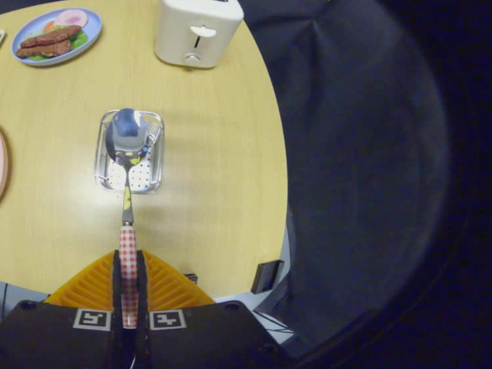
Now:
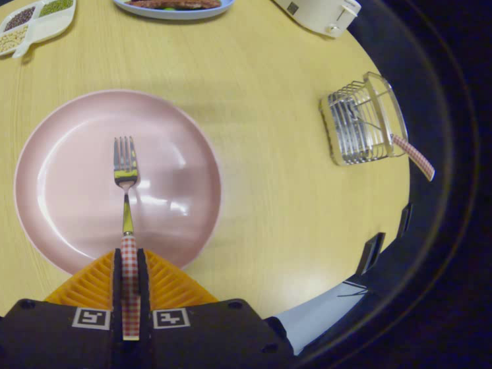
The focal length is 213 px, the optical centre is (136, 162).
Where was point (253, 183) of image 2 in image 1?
[27, 179]
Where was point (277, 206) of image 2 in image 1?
[39, 198]
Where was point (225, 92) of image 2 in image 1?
[34, 121]
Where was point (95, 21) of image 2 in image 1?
[1, 63]
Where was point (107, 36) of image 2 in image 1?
[0, 76]
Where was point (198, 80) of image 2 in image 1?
[24, 112]
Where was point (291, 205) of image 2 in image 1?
[50, 202]
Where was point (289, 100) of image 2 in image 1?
[80, 129]
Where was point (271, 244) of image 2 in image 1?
[33, 222]
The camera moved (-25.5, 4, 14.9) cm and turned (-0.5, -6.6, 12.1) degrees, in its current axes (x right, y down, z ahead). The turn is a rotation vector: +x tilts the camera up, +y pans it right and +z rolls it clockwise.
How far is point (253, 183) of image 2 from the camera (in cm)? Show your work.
Same point in image 1: (27, 179)
Lens distortion: too large to triangulate
Estimated depth ≈ 19.4 cm
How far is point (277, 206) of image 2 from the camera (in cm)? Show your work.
Same point in image 1: (39, 198)
Lens distortion: too large to triangulate
Estimated depth ≈ 18.6 cm
